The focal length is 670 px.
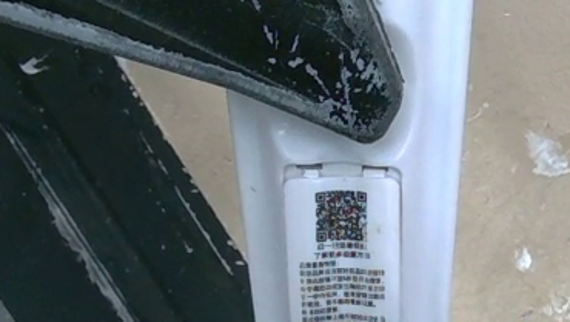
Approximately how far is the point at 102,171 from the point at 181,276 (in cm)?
6.0

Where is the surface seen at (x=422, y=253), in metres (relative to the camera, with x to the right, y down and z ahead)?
(0.029, 0.020, 0.139)

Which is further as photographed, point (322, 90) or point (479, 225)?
point (479, 225)

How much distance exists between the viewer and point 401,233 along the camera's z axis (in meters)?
0.14

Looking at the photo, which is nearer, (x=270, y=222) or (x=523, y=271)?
(x=270, y=222)

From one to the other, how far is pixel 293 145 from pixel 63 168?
209 millimetres

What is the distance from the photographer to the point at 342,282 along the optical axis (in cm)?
13.7

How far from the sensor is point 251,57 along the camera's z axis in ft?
0.38

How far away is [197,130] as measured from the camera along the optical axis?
1.009ft

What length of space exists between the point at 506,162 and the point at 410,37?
0.18 metres

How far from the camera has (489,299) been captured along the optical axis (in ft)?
0.96

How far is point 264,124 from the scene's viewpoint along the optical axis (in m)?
0.14

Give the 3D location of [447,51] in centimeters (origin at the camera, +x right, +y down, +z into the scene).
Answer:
(3.1, -2.1, 12.8)

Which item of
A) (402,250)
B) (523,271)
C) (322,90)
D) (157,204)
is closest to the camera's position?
(322,90)

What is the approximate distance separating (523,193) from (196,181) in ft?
0.48

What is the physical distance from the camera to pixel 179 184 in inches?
12.31

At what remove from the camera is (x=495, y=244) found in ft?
0.96

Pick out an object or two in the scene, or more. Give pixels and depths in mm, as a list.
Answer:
- labelled back cover (345,295): 138 mm
